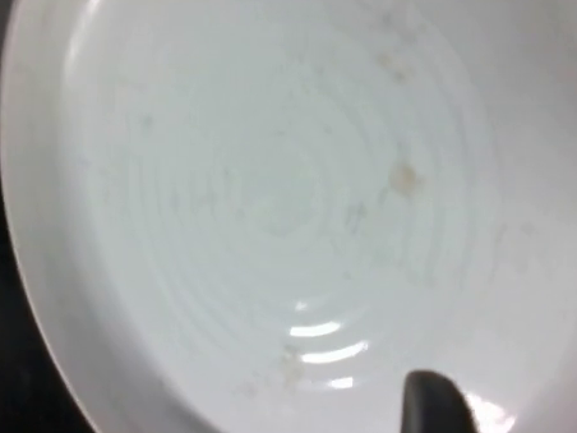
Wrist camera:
Input: Looking at this photo, what's the depth of point <22, 46> (centimetres)?
Output: The depth is 21.9 cm.
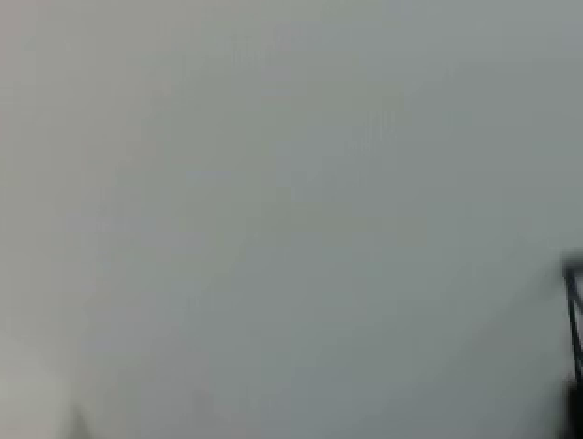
Input: Looking at this photo, what's the depth of point <519, 345> (centimetres)?
Output: The depth is 70.9 cm.
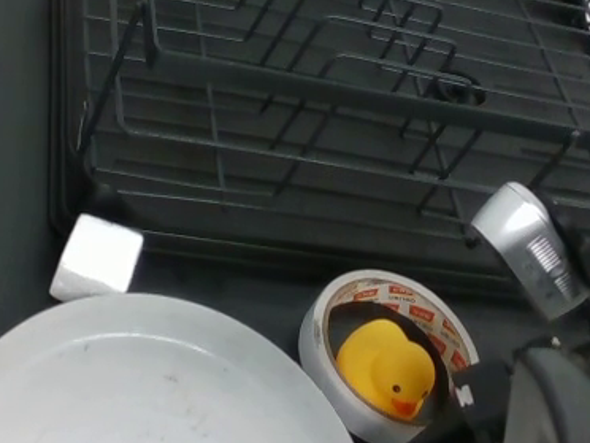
Input: Looking at this photo, what's the depth of point <16, 416> (centimetres)?
Output: The depth is 40.5 cm.
